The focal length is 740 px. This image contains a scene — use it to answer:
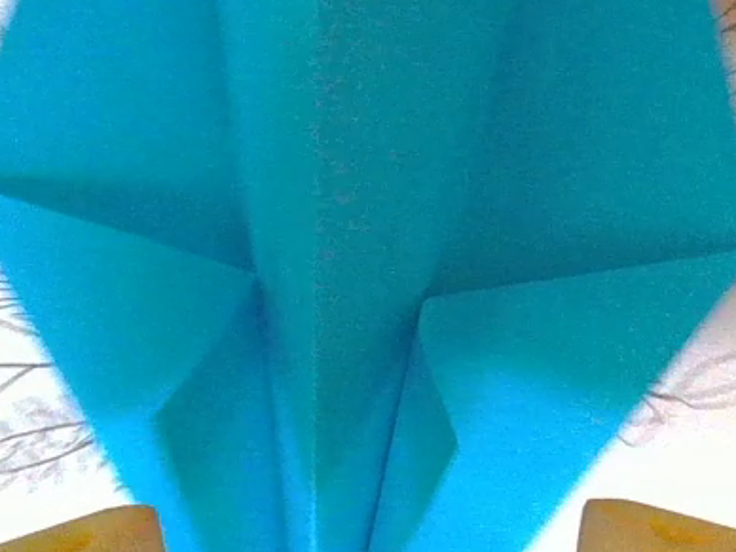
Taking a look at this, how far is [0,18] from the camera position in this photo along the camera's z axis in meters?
0.141

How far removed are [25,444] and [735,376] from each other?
0.446ft

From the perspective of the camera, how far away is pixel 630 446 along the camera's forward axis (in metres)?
0.137

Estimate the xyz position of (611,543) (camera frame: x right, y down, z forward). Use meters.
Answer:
(0.027, 0.030, 0.084)

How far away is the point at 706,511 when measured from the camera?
137 millimetres

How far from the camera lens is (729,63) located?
0.131 metres

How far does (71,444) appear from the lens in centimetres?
14.6

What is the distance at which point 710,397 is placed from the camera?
0.444ft

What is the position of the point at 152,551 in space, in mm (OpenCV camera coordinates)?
(-26, 33, 89)

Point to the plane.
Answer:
(359, 183)

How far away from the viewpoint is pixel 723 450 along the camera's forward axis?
136 millimetres

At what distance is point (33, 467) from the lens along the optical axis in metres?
0.147
